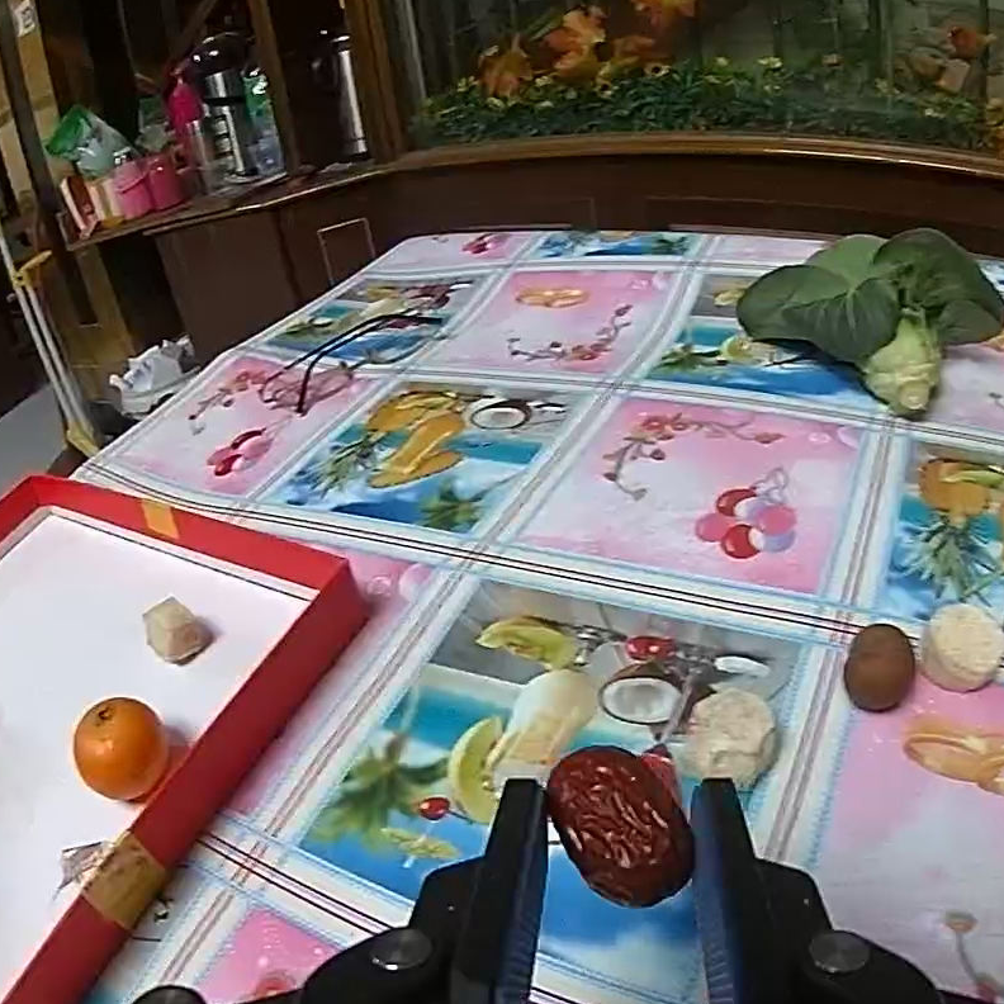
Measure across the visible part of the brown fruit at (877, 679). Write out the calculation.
True size ~ 2.7 cm
Edges: (867, 713), (894, 625)
Size in pixels = sqrt((894 - 867)**2 + (713 - 625)**2) = 92 px
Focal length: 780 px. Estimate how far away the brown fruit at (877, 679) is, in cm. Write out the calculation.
Distance from the camera = focal length * true size / size in pixels = 780 * 2.7 / 92 = 22.9 cm
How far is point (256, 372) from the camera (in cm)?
46.0
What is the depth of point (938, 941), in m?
0.172
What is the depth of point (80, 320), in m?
1.753
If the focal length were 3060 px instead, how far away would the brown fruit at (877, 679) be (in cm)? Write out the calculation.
Distance from the camera = focal length * true size / size in pixels = 3060 * 2.7 / 92 = 89.8 cm
